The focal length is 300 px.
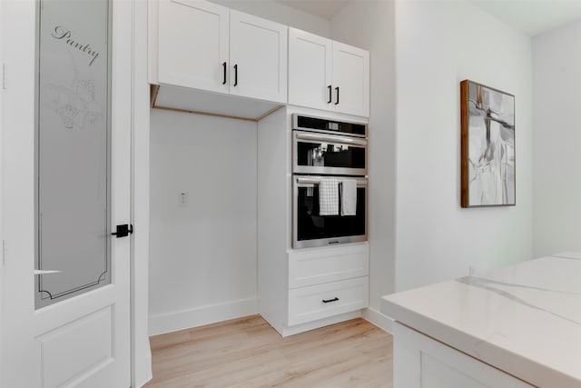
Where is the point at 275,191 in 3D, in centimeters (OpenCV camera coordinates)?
(-12, -2, 237)

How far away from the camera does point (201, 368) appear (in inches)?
74.2

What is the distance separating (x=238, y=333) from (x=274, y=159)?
1.41 metres

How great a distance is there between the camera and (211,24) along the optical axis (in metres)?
1.93

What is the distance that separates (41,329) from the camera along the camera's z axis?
1.28m

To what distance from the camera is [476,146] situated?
9.23 ft

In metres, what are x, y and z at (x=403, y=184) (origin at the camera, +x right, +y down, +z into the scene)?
(0.91, -0.08, 2.37)

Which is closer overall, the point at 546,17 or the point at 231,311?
the point at 231,311

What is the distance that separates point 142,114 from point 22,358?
1261 mm

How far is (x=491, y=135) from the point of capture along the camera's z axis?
117 inches

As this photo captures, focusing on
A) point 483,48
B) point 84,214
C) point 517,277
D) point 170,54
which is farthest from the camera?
point 483,48

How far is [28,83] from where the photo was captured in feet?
4.05

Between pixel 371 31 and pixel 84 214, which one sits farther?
pixel 371 31

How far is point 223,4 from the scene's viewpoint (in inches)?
99.3

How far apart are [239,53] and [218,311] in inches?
80.8

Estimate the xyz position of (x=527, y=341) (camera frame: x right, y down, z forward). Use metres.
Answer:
(0.43, 0.27, 0.54)

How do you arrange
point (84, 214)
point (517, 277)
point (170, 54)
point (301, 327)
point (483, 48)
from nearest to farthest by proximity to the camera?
point (517, 277), point (84, 214), point (170, 54), point (301, 327), point (483, 48)

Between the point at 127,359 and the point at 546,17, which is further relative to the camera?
the point at 546,17

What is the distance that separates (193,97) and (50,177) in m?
1.03

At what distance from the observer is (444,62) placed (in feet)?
8.80

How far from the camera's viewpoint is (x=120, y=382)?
1.65 m

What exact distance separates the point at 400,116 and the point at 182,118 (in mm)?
1746

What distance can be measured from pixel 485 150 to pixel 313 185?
1.87 meters
